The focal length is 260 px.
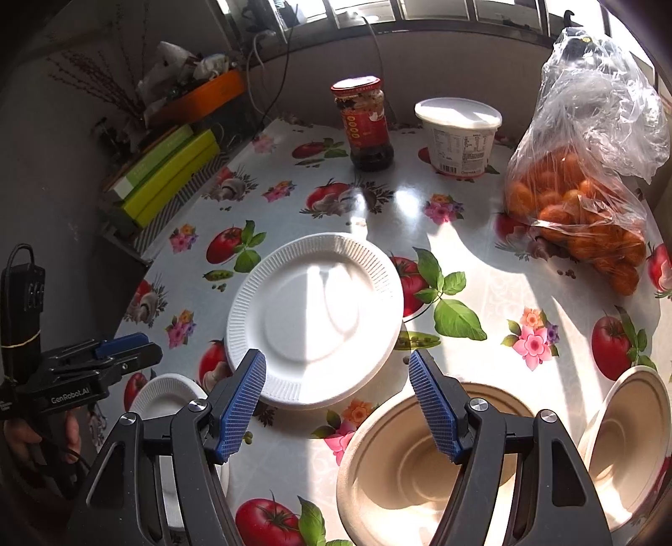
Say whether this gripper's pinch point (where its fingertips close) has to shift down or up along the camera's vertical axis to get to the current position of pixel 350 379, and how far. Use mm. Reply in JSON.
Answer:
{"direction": "down", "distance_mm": 34}

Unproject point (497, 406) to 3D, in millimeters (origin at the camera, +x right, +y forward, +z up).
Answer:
(98, 121, -74)

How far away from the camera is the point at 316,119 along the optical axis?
0.53 m

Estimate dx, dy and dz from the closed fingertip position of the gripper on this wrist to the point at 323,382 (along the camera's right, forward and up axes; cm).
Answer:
(-1.1, 6.6, -4.1)

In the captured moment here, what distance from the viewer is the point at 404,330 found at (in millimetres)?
213

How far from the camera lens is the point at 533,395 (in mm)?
146

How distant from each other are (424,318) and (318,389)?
107 mm

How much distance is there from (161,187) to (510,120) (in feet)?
2.36

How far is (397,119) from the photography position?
0.44 meters

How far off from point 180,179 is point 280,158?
9.44 inches

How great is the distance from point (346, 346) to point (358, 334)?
0.56 inches

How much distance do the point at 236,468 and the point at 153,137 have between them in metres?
0.68

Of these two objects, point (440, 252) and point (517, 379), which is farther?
point (440, 252)

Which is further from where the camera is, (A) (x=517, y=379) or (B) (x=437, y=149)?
(B) (x=437, y=149)

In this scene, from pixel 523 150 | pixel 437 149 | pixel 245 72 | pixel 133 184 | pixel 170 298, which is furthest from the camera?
pixel 245 72

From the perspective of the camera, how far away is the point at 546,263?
201mm

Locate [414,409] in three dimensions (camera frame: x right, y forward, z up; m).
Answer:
(0.048, 0.139, -0.075)

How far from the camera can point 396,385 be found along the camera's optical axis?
0.19m

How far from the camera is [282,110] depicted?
0.54 metres

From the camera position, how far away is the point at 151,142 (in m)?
0.43

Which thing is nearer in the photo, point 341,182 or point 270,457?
point 270,457

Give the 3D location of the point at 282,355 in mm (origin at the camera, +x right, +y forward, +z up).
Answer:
(-48, 225, -65)

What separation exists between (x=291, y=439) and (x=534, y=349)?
0.22 metres

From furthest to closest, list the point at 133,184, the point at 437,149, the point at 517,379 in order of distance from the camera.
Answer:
the point at 133,184 > the point at 437,149 > the point at 517,379

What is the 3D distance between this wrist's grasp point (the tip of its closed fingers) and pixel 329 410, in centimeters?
8.9

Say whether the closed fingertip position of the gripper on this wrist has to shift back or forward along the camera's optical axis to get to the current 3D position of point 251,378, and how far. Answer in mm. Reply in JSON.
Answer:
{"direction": "back", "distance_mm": 30}

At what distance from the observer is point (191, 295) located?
31.2cm
